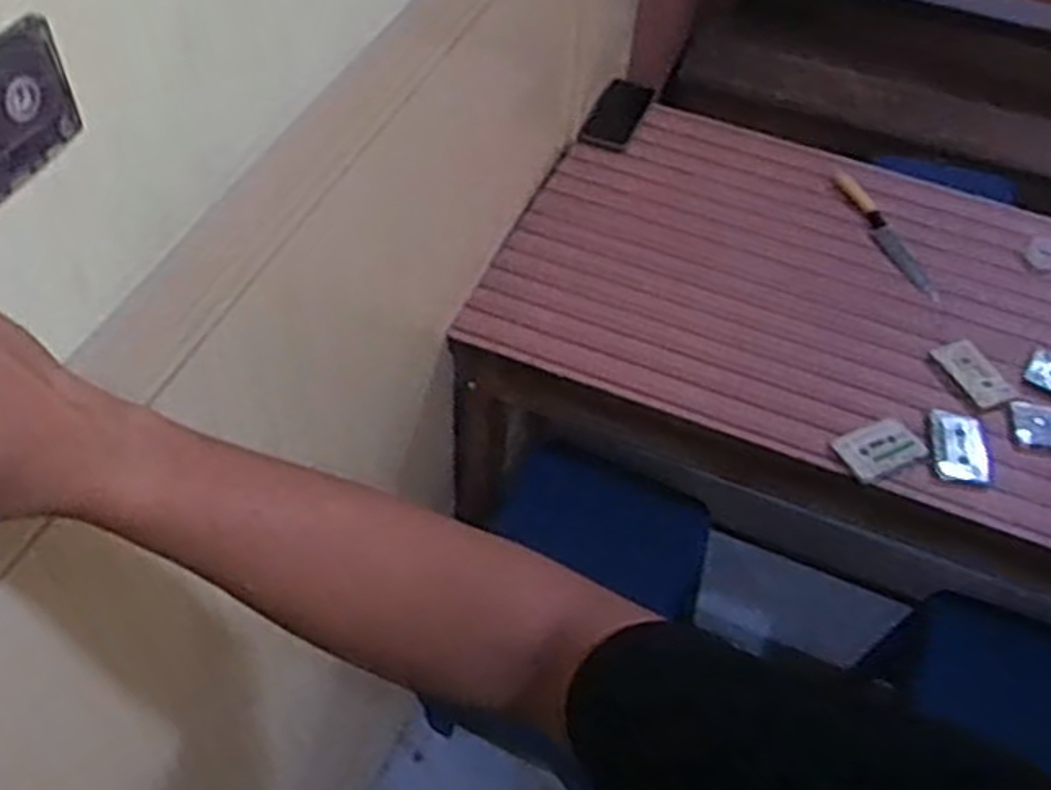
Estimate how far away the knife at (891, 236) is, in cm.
144.2
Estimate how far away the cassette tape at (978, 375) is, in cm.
130.2
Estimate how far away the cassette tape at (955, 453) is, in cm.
122.2
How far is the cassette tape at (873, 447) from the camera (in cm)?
120.2
